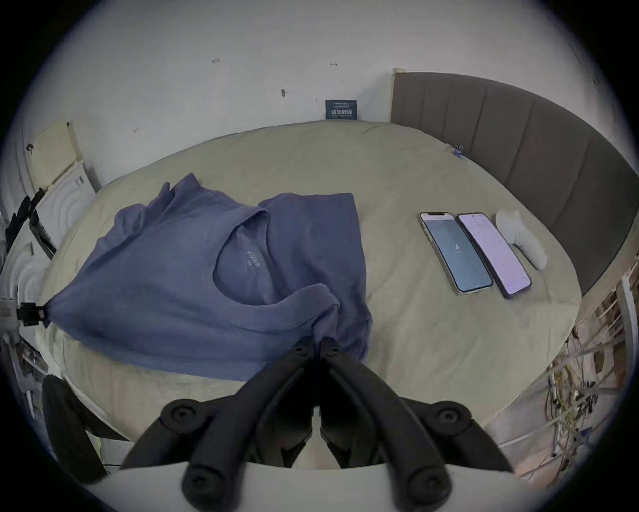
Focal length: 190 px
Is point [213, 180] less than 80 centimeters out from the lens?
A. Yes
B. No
A
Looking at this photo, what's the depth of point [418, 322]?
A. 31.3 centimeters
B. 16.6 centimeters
B
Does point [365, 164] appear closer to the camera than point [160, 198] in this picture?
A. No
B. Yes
A
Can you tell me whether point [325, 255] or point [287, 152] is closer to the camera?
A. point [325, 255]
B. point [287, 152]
A
